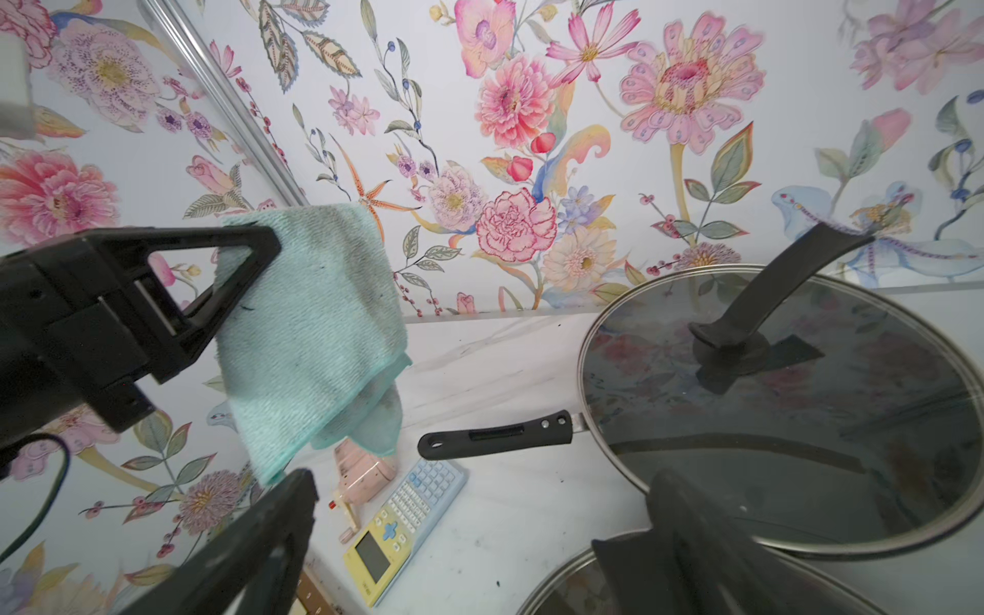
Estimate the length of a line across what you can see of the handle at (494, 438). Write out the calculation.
Physical size ≈ 16.6 cm
Edge pixels: (418, 451), (572, 425)
Size in pixels = √((572 − 418)² + (451 − 425)²) = 156 px
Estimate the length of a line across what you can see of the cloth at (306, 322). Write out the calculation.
Physical size ≈ 15.4 cm
Edge pixels: (281, 210), (334, 443)
Size in pixels = √((334 − 281)² + (443 − 210)²) = 239 px
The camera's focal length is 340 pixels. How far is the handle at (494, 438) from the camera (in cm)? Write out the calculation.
Depth = focal length × physical size / size in pixels = 340 × 16.6 / 156 = 36.2 cm
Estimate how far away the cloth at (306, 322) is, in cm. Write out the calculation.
Depth = focal length × physical size / size in pixels = 340 × 15.4 / 239 = 21.9 cm
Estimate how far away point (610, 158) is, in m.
0.494
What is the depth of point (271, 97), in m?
0.613
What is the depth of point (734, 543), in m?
0.067
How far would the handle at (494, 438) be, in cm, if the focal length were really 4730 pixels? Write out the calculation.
Depth = focal length × physical size / size in pixels = 4730 × 16.6 / 156 = 503.3 cm
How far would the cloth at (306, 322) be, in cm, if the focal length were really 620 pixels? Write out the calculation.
Depth = focal length × physical size / size in pixels = 620 × 15.4 / 239 = 39.9 cm
